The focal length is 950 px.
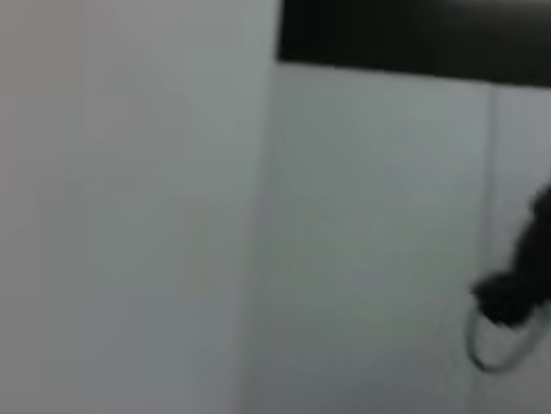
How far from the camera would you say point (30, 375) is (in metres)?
0.818

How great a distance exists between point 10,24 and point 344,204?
54.6 centimetres

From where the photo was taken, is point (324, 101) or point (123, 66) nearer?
point (123, 66)

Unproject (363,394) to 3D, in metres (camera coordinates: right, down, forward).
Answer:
(0.116, 0.247, 1.232)

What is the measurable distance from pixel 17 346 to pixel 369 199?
622 millimetres

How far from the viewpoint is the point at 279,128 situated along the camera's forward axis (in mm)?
1349

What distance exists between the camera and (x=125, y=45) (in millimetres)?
918

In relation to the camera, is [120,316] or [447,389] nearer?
[120,316]

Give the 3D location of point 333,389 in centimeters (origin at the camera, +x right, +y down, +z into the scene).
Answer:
(7.7, 24.0, 123.1)

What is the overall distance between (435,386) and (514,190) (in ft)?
1.021

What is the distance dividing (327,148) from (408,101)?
145mm

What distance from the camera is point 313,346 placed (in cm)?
123.8

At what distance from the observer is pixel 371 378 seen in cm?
124.1

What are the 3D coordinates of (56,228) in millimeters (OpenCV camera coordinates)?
(-198, 19, 859)

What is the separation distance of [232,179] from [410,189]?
493mm

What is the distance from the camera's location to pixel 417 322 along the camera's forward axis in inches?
49.86

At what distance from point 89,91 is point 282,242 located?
0.459 meters

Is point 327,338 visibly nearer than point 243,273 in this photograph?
No

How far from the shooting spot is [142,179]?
0.881 meters

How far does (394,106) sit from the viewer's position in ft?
4.516

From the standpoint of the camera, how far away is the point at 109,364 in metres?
0.829
